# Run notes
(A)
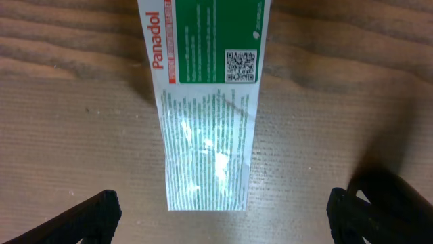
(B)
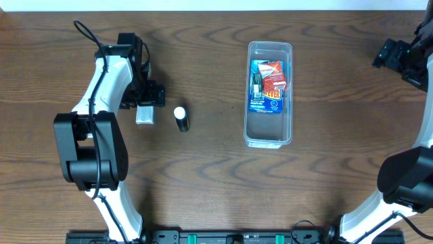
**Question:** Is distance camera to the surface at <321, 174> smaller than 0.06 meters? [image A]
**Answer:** no

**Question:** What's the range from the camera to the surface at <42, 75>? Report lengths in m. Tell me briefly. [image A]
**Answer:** Around 0.126 meters.

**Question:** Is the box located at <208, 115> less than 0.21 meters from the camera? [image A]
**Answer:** yes

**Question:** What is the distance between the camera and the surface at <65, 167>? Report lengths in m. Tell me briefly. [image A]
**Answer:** Approximately 0.156 meters.

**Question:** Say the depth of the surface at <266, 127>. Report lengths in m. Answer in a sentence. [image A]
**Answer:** It's about 0.139 meters away.

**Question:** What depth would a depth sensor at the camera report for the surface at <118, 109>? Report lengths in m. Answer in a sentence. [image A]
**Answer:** It's 0.136 meters away.

